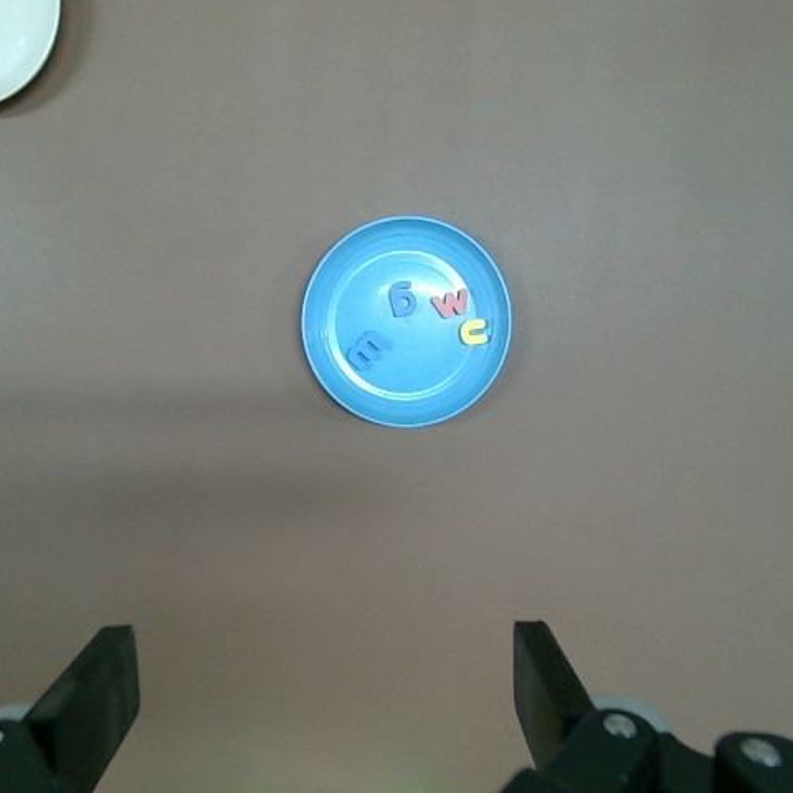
Not the length, the width: how wide is the blue plate?
Options: 0.424 meters | 0.197 meters
=> 0.197 meters
So how far away from us is the blue plate in this picture?
Options: 1.258 meters | 0.618 meters
=> 0.618 meters
